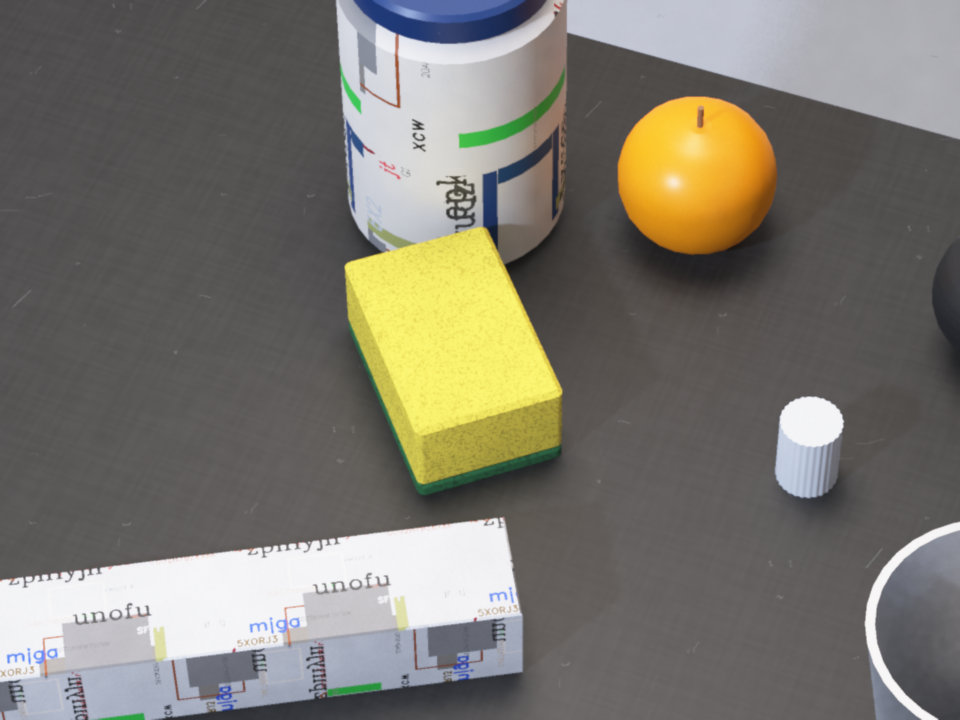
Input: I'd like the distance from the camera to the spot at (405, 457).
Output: 4.3 feet.
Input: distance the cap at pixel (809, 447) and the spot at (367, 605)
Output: 0.6 feet.
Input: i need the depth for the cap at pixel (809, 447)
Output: 4.2 feet.
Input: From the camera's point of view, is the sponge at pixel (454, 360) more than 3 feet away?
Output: Yes.
